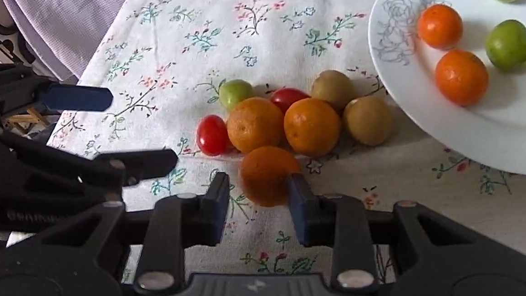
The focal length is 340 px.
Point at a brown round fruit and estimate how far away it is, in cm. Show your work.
Position in the image: (367, 116)
Edge pixels: (350, 101), (387, 138)
Apparent size = sqrt((387 - 350)**2 + (138 - 101)**2) = 52 px
Physical size ~ 2.8 cm
Distance from the camera = focal length * physical size / apparent size = 340 * 2.8 / 52 = 18.3 cm
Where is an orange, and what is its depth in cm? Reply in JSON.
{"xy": [460, 73], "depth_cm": 15.9}
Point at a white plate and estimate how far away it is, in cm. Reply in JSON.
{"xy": [518, 129], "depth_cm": 14.7}
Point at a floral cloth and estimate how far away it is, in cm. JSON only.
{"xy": [271, 7], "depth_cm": 29.3}
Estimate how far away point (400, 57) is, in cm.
20.1
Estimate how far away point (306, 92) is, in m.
0.23
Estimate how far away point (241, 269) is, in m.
0.17
